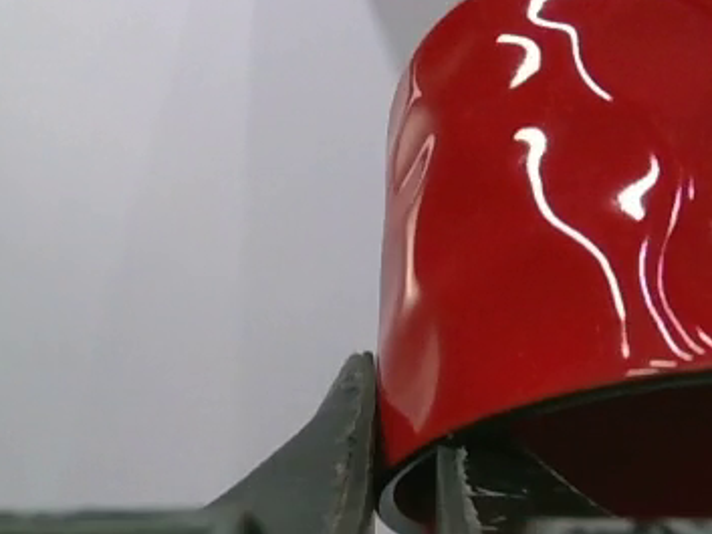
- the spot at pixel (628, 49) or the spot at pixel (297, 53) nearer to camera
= spot at pixel (628, 49)
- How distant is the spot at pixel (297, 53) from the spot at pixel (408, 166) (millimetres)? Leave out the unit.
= 666
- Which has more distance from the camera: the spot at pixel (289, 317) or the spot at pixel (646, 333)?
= spot at pixel (289, 317)
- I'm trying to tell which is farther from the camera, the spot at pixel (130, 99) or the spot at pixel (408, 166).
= spot at pixel (130, 99)
